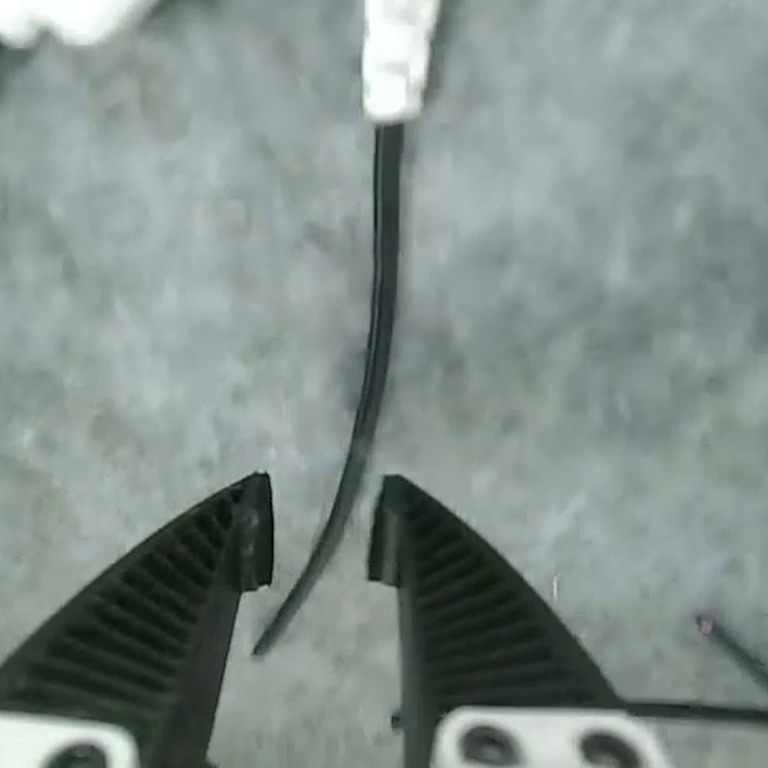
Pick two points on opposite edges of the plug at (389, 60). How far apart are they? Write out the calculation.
Physical size ≈ 1.0 cm
Edge pixels: (361, 59), (428, 63)
Size in the image = √((428 - 361)² + (63 - 59)²) = 67 px
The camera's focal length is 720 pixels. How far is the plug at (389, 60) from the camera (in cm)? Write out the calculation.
Distance from the camera = focal length × physical size / size in the image = 720 × 1.0 / 67 = 10.7 cm
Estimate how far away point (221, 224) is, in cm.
12.7
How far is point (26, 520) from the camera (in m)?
0.165
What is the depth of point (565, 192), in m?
0.122
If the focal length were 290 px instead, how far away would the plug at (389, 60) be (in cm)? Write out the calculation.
Distance from the camera = focal length × physical size / size in the image = 290 × 1.0 / 67 = 4.3 cm
